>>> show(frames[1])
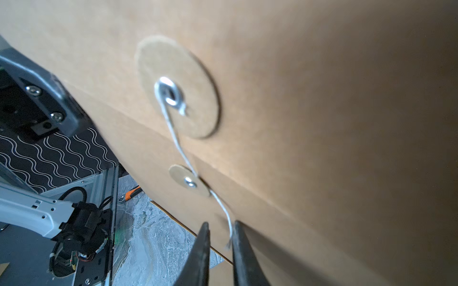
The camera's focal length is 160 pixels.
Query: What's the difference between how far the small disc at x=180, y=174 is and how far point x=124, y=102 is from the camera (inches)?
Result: 1.0 inches
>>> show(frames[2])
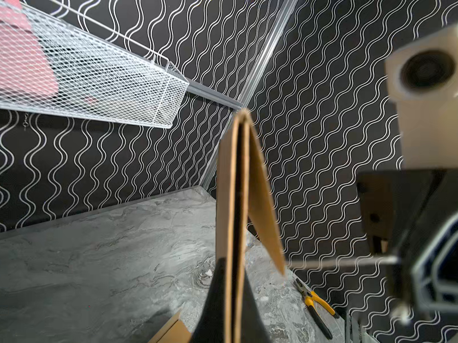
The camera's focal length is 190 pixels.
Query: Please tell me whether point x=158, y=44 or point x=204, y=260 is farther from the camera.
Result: point x=204, y=260
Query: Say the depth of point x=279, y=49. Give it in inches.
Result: 29.9 inches
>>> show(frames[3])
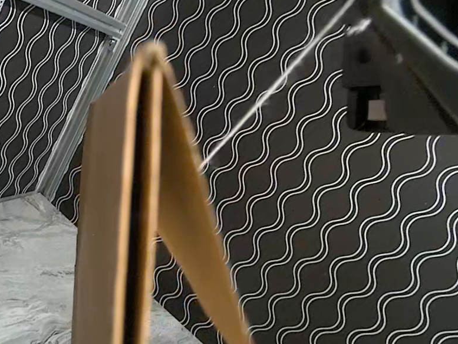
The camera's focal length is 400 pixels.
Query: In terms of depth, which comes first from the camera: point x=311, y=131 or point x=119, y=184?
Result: point x=119, y=184
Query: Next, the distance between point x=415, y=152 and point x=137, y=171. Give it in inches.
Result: 27.8 inches
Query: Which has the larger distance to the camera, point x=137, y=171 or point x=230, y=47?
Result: point x=230, y=47
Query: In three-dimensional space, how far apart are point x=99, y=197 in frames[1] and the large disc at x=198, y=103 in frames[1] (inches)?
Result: 28.8 inches
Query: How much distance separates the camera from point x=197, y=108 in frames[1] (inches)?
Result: 1.9 inches
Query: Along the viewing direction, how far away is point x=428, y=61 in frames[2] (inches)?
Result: 3.8 inches
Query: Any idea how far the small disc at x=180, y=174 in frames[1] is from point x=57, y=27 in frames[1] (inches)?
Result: 3.0 inches
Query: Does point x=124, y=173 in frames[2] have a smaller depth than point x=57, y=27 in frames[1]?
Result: no
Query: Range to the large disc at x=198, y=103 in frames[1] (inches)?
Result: 1.9 inches
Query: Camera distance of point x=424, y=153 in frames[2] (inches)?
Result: 4.9 inches
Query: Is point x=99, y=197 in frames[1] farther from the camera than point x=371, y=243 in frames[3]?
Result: no
